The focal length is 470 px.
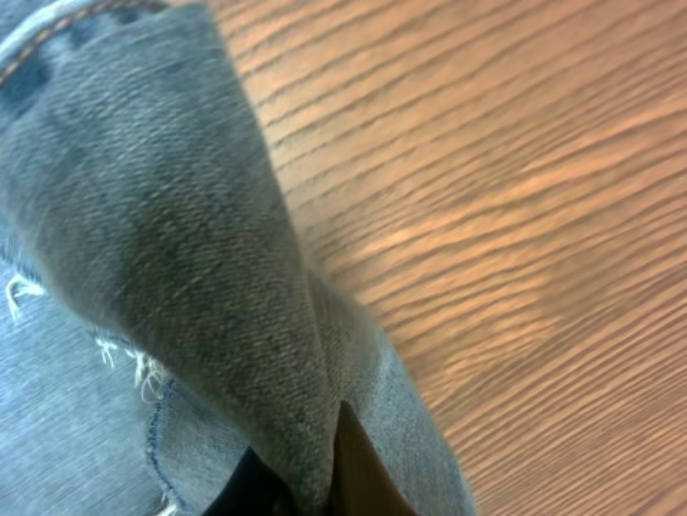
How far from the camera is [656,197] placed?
0.220 metres

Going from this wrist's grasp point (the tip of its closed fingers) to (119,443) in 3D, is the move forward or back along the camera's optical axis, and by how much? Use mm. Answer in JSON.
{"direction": "forward", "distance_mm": 78}

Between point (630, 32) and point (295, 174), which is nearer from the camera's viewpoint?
point (295, 174)

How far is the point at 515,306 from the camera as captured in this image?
207 millimetres

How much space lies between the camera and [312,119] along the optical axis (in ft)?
0.614

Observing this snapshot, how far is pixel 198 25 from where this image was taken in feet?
0.576

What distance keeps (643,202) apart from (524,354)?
0.290 ft

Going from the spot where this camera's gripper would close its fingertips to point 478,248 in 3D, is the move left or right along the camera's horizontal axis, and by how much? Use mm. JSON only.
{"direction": "right", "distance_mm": 65}

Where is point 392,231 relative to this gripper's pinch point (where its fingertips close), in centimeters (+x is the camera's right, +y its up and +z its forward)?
(2.7, 4.5, 10.0)

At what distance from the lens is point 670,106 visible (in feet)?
0.723

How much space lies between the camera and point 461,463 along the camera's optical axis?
203mm

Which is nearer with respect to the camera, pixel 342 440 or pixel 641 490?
pixel 342 440

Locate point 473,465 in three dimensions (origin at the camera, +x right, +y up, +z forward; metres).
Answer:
(0.056, -0.089, 0.205)

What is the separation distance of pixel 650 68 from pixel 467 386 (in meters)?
0.165

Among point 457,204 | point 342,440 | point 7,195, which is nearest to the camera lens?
point 342,440

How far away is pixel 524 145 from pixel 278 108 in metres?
0.107

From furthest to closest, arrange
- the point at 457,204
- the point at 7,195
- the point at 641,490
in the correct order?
the point at 641,490
the point at 457,204
the point at 7,195

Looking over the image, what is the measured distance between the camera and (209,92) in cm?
16.8

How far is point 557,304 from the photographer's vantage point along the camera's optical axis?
0.693 feet

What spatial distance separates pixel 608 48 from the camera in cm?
21.4

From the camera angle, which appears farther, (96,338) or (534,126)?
(534,126)

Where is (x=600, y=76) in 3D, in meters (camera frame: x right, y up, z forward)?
(0.113, 0.080, 0.213)

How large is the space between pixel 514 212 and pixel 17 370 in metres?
0.209

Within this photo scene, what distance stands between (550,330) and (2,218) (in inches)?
8.95

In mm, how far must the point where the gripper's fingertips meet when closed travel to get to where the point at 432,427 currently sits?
119

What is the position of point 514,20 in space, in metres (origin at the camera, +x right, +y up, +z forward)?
(0.073, 0.102, 0.204)

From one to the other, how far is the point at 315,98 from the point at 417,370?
0.120 meters
